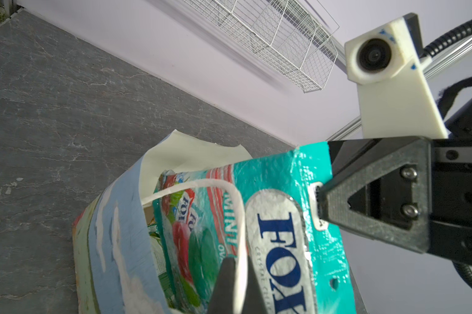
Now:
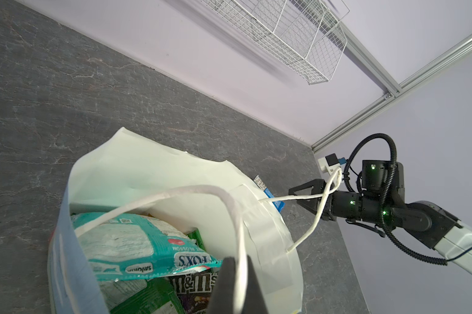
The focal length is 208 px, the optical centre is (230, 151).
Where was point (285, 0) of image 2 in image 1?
[280, 17]
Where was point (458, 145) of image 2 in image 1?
hidden
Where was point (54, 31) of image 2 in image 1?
[72, 44]
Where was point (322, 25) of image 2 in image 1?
[315, 39]
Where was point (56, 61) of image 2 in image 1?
[73, 70]
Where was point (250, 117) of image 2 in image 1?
[250, 124]
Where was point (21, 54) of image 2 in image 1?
[43, 64]
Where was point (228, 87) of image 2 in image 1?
[229, 96]
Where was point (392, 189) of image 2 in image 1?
moved
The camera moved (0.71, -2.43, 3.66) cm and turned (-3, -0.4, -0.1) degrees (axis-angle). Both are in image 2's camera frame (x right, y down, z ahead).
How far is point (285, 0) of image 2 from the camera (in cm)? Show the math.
In image 1: (280, 17)
Lens distortion: small, but non-square pixels can throw off triangulation
Depth ~ 53.2 cm
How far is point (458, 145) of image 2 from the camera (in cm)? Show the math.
In image 1: hidden, so can't triangulate
Depth ~ 63.5 cm
